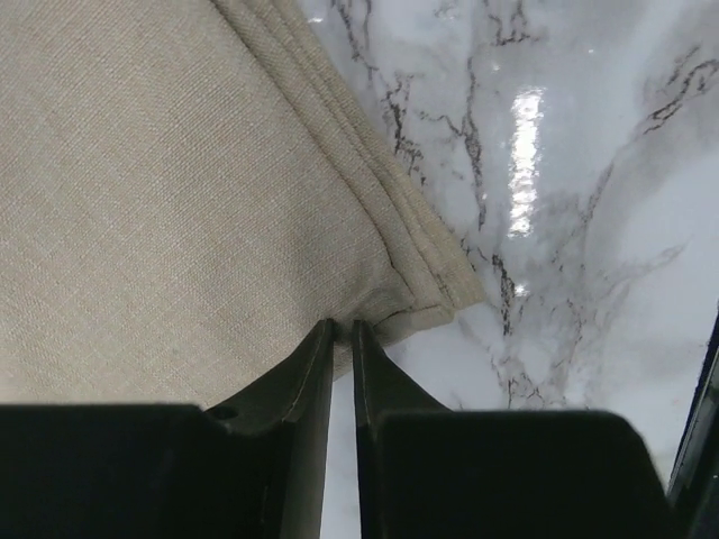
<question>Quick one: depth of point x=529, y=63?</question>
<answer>Relative to the camera, point x=529, y=63 sits at a depth of 11.6 centimeters.</answer>
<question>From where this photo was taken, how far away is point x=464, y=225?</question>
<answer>From the viewpoint of this photo, point x=464, y=225 is 13.6 centimeters away.</answer>
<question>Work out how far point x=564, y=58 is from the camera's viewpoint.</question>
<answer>The z-distance from the camera to point x=564, y=58 is 11.5 centimeters.</answer>
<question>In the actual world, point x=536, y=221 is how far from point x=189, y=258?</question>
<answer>The segment joining point x=536, y=221 and point x=189, y=258 has a length of 11.0 centimeters.</answer>
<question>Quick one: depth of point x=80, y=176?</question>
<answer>From the viewpoint of this photo, point x=80, y=176 is 13.3 centimeters away.</answer>
